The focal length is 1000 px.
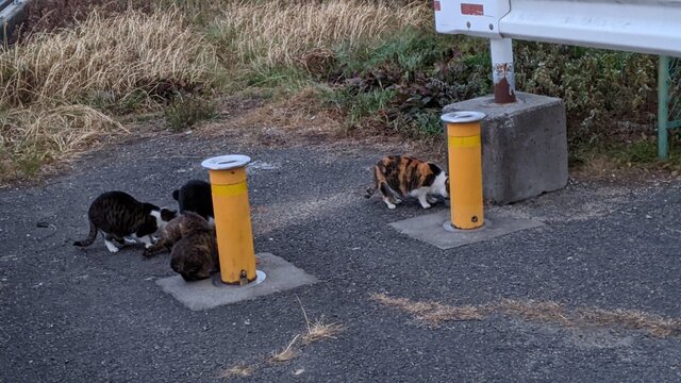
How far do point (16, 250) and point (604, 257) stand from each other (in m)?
3.82

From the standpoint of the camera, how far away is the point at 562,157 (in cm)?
697

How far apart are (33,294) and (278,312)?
158 cm

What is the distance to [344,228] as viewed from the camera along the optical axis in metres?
6.62

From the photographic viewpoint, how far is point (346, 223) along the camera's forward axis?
22.0ft

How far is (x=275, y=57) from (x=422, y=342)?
714 cm

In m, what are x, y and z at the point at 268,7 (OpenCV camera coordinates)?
(-0.93, -2.37, 12.90)

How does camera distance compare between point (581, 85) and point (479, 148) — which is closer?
point (479, 148)

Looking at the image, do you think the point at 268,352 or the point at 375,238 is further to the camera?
the point at 375,238

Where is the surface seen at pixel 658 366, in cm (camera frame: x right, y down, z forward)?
(139, 77, 438)

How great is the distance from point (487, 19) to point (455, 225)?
1318 millimetres

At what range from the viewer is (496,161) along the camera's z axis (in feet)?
22.1

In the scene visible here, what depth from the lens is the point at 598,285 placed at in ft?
17.5

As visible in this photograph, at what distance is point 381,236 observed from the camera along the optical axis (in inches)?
252

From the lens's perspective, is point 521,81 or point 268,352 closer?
point 268,352

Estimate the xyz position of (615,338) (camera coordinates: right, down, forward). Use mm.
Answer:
(1289, 691, 4684)

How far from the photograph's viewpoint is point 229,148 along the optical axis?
9.02 meters

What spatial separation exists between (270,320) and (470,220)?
1697mm

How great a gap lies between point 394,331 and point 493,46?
2.47 meters

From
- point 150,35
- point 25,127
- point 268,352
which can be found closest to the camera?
point 268,352

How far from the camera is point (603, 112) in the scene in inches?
309

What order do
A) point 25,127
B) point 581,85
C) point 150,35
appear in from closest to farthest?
point 581,85 < point 25,127 < point 150,35

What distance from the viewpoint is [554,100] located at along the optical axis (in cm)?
691
